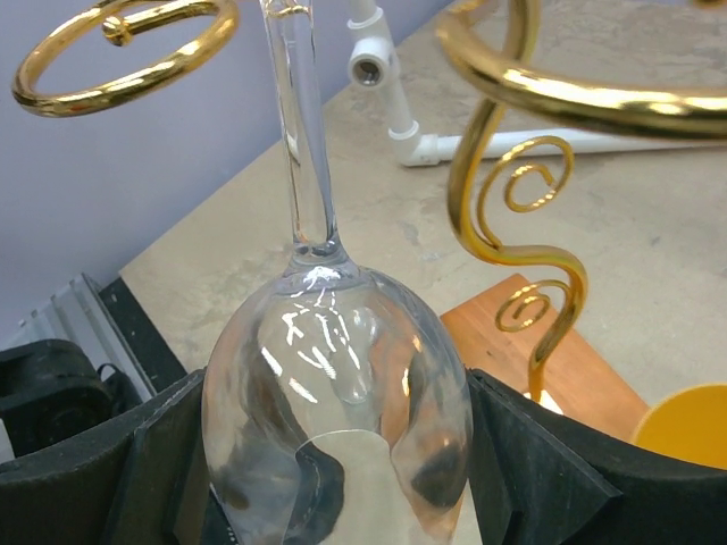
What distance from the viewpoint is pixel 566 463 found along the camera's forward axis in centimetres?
7.7

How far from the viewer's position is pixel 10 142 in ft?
1.69

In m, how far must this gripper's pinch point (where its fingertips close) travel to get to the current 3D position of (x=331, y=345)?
0.05

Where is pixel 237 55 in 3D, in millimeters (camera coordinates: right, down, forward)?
(-161, -278, 626)

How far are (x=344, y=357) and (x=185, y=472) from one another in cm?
4.6

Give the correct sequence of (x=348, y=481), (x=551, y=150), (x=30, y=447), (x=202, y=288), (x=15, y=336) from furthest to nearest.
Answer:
1. (x=15, y=336)
2. (x=202, y=288)
3. (x=551, y=150)
4. (x=30, y=447)
5. (x=348, y=481)

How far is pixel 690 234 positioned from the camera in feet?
1.35

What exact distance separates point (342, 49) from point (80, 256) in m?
0.46

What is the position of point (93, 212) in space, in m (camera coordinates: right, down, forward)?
(-0.336, -0.074, 0.600)

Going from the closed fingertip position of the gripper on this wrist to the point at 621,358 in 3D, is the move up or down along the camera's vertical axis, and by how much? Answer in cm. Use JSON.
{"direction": "down", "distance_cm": 3.5}

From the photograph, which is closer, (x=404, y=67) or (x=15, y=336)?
(x=15, y=336)

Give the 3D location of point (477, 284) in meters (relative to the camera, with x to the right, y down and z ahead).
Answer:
(0.102, 0.011, 0.446)

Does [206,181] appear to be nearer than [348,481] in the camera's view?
No

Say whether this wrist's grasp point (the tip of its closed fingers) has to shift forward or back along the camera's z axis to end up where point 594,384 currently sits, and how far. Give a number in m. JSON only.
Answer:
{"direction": "forward", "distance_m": 0.193}

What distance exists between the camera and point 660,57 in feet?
1.80

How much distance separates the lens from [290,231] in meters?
0.56

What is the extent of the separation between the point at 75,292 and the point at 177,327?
0.615 feet

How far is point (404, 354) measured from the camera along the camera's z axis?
0.341 feet

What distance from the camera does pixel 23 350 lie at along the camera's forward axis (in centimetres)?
35.5

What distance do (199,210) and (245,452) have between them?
1.940ft

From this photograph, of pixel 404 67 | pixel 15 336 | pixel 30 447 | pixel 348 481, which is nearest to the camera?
pixel 348 481

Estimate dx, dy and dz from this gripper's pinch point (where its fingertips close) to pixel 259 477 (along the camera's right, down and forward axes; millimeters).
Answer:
(-15, 14, -48)

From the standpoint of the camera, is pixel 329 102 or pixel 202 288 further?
pixel 329 102

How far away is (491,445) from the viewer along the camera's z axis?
0.375ft

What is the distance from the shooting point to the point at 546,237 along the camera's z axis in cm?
45.3

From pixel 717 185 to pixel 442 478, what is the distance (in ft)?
1.48
